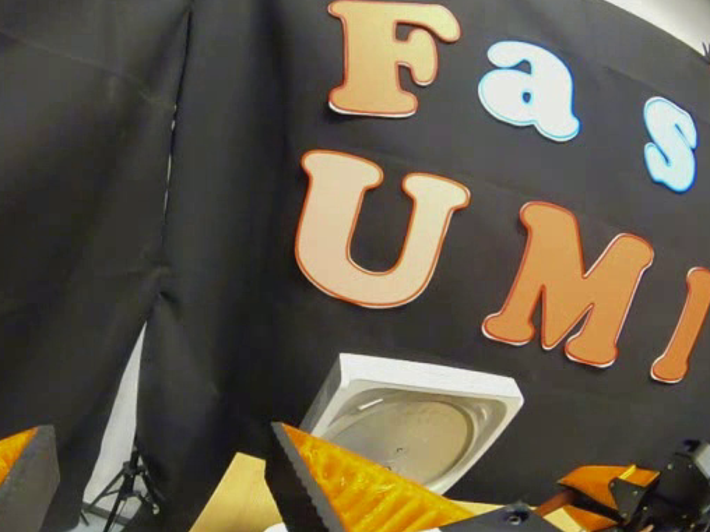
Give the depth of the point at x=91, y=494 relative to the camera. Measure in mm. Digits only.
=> 1065
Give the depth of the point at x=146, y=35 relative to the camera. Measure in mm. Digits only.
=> 669
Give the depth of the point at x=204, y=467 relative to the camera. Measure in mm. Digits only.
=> 1088
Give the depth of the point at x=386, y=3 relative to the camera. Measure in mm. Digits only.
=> 855
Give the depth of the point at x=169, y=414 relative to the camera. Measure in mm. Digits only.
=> 1005
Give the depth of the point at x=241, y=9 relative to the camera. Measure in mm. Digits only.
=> 876
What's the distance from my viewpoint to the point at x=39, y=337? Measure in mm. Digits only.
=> 561
